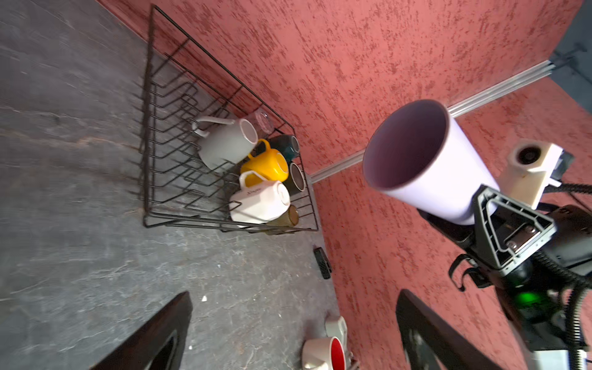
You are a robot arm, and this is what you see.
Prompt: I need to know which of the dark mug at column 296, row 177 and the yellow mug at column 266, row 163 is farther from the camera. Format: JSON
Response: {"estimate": "dark mug"}

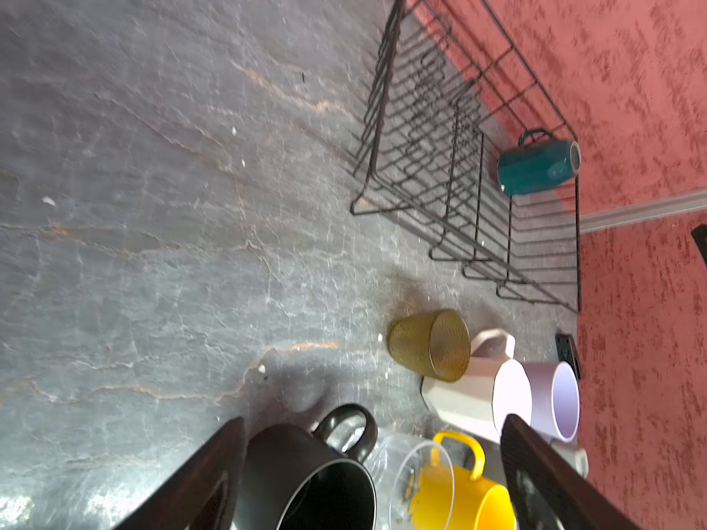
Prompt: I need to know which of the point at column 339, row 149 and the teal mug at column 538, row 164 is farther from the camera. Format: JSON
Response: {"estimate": "teal mug at column 538, row 164"}

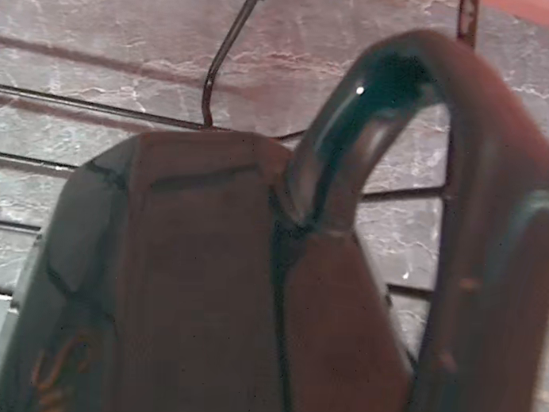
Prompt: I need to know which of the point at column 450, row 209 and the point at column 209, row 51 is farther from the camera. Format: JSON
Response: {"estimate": "point at column 209, row 51"}

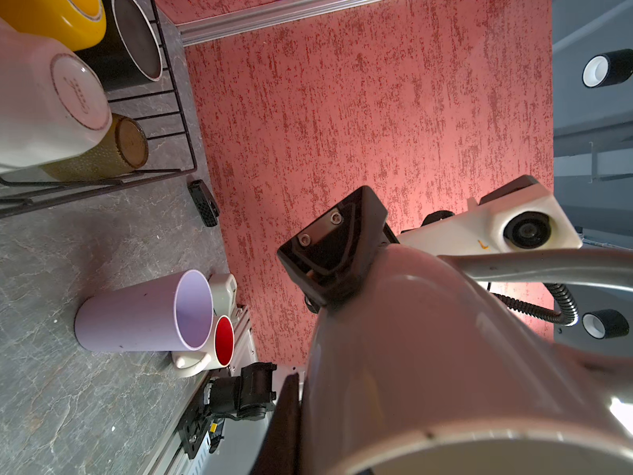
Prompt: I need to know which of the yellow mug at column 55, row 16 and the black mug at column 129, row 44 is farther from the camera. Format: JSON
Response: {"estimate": "black mug"}

